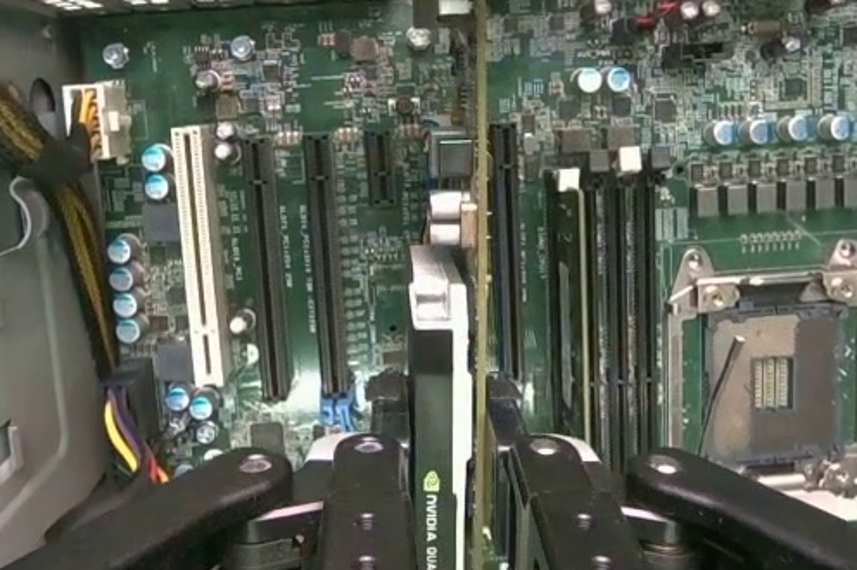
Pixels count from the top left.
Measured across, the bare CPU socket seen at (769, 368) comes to 0.04 meters.
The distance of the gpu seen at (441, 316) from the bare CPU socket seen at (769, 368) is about 0.17 meters.
